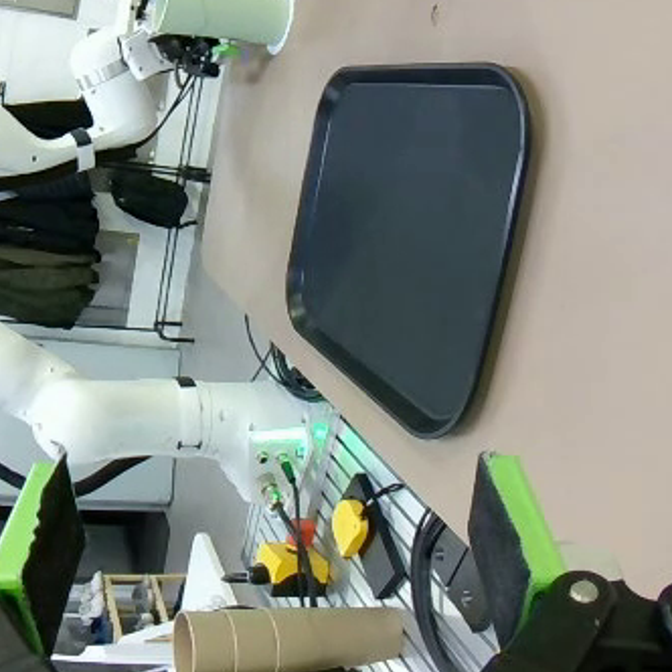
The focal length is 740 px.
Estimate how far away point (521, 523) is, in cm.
12.9
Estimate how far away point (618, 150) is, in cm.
36.4
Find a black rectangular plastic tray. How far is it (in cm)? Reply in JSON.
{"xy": [417, 162], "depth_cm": 56.5}
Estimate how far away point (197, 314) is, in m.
4.327
